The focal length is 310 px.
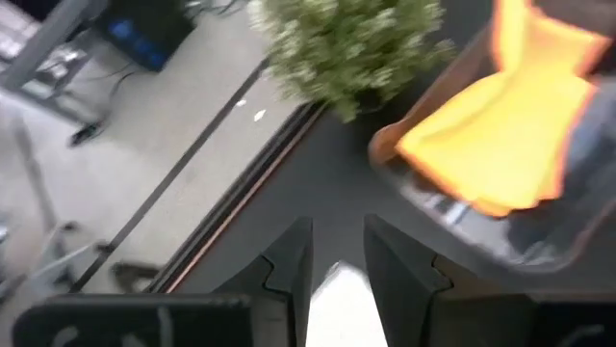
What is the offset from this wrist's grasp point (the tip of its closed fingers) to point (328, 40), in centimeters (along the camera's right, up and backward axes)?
(0.6, 13.8, -16.2)

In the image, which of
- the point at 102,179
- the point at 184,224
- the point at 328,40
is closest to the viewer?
the point at 328,40

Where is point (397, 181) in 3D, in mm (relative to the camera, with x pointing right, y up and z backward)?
(105, -6, -380)

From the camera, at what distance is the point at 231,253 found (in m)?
0.437

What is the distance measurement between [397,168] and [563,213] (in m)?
0.170

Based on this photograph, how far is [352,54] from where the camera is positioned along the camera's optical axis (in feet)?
0.900

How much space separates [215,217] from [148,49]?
83.73 inches

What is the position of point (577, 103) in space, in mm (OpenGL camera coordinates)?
(268, 73, -308)

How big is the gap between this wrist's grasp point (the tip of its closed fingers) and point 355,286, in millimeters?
256

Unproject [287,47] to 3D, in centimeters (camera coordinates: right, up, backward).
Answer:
(-2.1, 11.7, -28.3)

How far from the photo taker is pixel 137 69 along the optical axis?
2323 millimetres

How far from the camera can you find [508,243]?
0.311m

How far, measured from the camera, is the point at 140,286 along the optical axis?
1.485ft

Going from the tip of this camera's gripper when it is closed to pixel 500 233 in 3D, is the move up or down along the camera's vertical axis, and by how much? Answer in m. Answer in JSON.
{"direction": "down", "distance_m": 0.040}

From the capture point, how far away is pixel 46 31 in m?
1.846

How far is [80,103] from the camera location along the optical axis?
8.120ft

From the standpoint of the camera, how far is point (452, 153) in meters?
0.305

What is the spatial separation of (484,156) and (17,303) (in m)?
2.593

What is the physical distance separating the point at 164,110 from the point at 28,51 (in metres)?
0.844

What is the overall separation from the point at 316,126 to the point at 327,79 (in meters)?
0.165

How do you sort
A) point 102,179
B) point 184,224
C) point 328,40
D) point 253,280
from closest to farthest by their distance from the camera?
point 253,280, point 328,40, point 184,224, point 102,179

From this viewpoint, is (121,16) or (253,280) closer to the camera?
(253,280)

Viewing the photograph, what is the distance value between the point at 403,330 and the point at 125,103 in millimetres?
2609

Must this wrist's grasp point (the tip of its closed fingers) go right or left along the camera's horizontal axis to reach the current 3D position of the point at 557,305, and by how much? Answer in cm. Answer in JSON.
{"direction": "right", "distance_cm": 1.8}

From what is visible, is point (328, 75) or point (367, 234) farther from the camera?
point (328, 75)

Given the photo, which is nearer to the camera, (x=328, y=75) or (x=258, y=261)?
(x=258, y=261)

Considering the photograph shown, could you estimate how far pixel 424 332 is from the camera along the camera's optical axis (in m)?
0.062
